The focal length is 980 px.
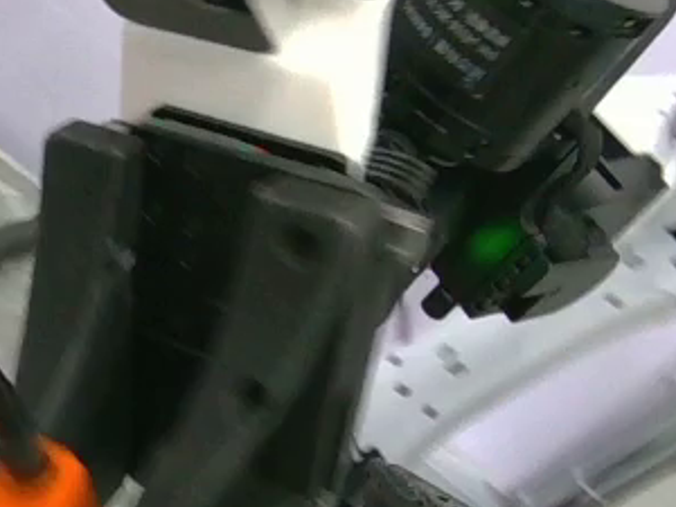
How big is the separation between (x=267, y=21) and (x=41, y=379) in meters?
0.088

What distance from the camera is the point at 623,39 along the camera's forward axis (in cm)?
26.4

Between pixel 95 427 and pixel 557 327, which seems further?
pixel 557 327

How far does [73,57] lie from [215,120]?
2.003 feet

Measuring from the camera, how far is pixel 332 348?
0.205 metres

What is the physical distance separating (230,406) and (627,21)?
0.140 m

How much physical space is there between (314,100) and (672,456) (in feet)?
2.241

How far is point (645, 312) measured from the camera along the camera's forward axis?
528 mm

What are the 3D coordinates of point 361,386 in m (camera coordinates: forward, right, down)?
(0.223, 0.005, 0.030)

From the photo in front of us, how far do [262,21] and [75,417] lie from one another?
9.3 centimetres

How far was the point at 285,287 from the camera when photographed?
0.641 feet

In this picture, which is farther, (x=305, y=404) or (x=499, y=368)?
(x=499, y=368)

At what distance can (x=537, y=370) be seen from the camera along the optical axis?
530mm

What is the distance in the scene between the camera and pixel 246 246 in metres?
0.197

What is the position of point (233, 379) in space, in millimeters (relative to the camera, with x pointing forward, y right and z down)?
(196, -21, 25)

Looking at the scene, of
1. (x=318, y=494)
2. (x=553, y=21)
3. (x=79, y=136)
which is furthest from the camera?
(x=553, y=21)

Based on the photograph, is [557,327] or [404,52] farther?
[557,327]

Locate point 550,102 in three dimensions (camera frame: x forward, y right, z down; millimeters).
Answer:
(270, 51, -37)

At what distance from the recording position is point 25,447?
0.174 m

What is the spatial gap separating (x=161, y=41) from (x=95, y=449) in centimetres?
9.5

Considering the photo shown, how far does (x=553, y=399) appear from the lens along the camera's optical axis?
84.3 cm

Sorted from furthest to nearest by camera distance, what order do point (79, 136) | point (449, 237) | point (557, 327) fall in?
point (557, 327), point (449, 237), point (79, 136)

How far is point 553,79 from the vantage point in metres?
0.263
